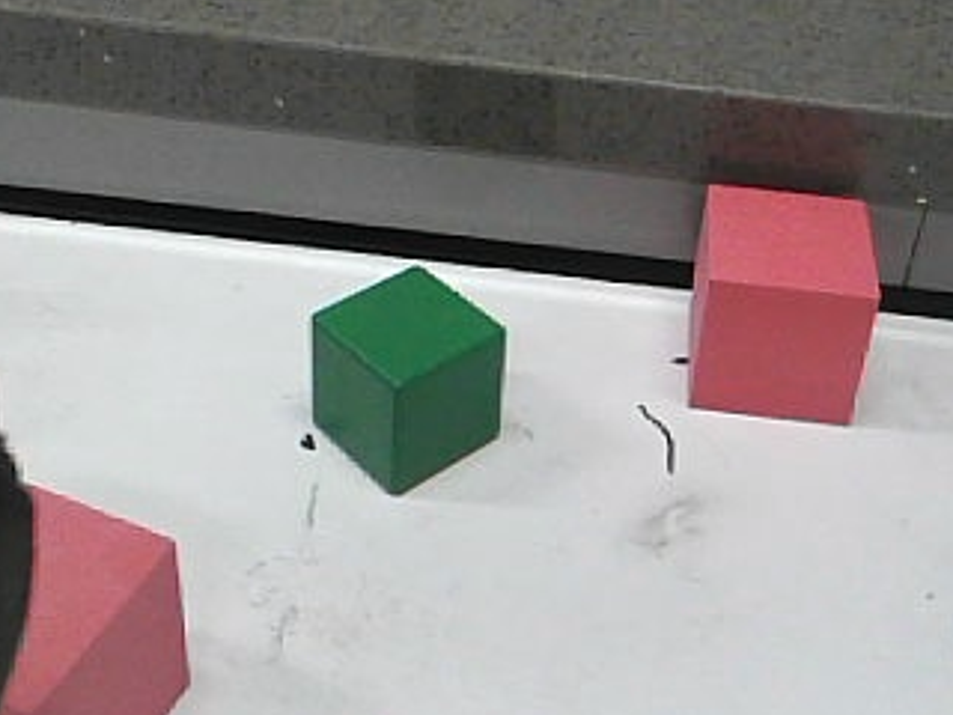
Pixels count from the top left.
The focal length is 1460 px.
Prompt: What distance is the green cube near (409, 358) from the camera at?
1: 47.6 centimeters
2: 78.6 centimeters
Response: 1

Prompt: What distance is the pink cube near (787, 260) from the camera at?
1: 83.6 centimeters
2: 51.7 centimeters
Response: 2

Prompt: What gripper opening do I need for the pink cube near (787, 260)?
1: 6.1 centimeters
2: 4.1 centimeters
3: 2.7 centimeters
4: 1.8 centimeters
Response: 1

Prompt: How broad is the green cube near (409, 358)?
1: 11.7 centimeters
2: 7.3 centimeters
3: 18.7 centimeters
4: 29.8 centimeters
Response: 2

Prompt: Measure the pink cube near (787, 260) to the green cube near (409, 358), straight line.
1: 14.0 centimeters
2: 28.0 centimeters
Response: 1

